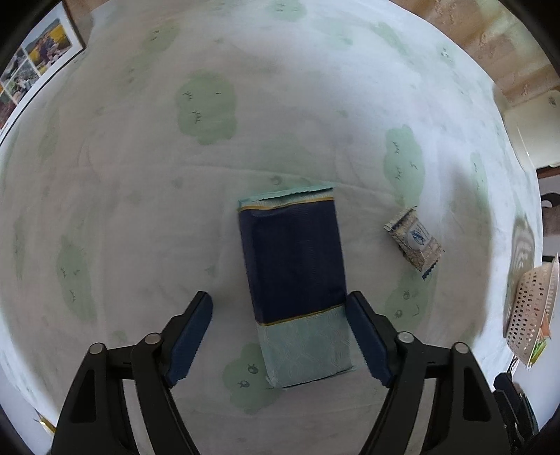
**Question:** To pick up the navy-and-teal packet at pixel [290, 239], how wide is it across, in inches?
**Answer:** 2.0

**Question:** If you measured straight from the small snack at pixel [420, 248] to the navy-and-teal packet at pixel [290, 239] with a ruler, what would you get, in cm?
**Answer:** 9.0

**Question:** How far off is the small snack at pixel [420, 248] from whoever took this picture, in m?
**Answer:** 0.121

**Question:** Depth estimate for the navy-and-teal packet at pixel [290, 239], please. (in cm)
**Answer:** 10.9

